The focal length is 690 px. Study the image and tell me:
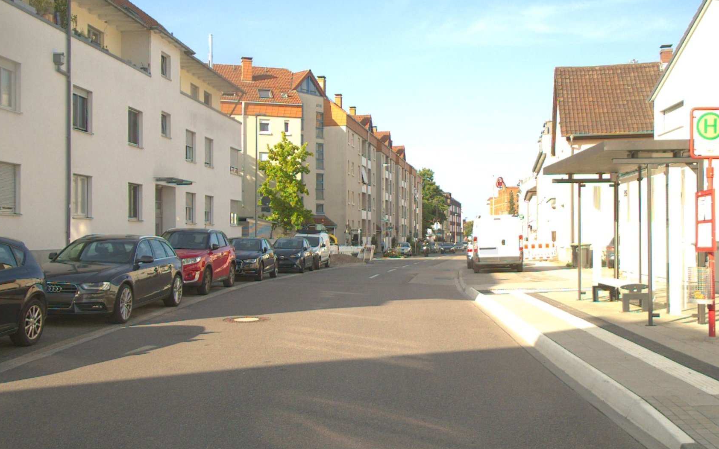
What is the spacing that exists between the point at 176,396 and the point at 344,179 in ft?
197

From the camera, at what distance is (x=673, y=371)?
686 cm

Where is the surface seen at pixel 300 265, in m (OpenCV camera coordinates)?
(-2.50, 1.63, 28.88)

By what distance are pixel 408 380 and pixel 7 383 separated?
422 cm

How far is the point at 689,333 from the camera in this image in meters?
9.19

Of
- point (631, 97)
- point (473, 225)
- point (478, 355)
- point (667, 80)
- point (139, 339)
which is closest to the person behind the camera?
point (478, 355)

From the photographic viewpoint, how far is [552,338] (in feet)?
30.4

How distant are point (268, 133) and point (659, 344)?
54563 mm

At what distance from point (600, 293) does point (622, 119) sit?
2248 cm

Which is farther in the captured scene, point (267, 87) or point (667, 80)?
point (267, 87)

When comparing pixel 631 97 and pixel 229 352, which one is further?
pixel 631 97

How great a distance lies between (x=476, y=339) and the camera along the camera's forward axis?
33.0 ft

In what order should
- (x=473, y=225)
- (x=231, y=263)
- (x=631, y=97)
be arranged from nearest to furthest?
(x=231, y=263) → (x=473, y=225) → (x=631, y=97)

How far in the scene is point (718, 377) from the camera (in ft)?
21.5

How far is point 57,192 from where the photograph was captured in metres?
21.2

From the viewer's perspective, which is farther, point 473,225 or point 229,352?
point 473,225

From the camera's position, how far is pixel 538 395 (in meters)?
6.65

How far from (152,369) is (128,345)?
1783 millimetres

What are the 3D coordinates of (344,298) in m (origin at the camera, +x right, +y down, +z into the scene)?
(-0.36, 1.66, 16.11)

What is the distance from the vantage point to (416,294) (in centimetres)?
1816

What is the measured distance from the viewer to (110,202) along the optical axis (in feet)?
80.5

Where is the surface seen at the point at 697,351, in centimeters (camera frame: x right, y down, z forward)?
(388, 139, 795)

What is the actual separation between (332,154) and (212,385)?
60208mm
